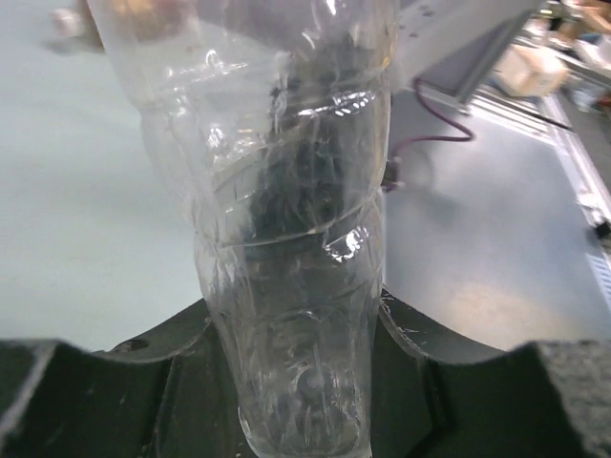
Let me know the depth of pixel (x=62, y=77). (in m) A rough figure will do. Roughly 0.45 m.
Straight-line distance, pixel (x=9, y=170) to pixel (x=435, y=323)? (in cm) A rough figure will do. Around 42 cm, point to point.
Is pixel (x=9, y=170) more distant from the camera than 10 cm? yes
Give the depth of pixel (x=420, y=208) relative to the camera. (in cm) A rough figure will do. I'd estimate 50 cm.
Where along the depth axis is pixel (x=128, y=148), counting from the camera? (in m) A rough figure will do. Close to 0.41 m.
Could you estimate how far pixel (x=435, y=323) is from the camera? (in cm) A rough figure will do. 9 cm, roughly.
